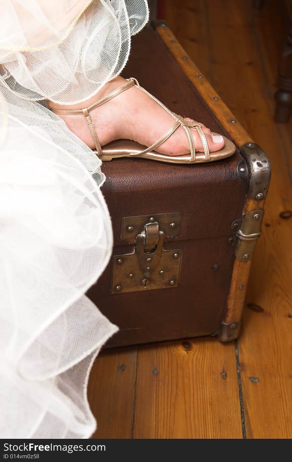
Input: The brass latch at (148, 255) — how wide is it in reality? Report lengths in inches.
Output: Approx. 3.3in
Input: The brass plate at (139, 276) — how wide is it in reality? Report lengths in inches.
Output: Approx. 3.6in
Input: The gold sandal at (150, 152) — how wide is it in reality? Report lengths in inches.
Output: Approx. 2.8in
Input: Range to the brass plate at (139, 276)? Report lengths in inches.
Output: Approx. 41.7in
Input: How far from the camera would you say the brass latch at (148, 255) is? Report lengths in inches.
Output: Approx. 41.0in
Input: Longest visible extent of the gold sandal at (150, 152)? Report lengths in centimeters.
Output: Approx. 23.0cm
